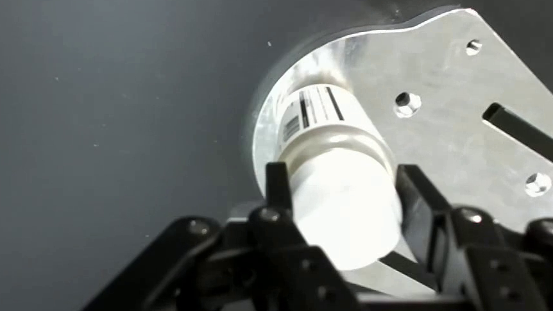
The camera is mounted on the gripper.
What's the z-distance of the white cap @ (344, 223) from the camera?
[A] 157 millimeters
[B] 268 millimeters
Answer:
A
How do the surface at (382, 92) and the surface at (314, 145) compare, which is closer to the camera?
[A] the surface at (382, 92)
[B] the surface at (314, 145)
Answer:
B
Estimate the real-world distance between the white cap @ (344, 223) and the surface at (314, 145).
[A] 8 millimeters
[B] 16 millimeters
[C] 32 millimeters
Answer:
C
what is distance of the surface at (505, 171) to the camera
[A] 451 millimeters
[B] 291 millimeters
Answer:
B
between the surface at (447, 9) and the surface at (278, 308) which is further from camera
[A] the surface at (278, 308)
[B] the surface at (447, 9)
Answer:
B
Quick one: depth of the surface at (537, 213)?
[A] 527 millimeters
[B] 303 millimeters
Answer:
B
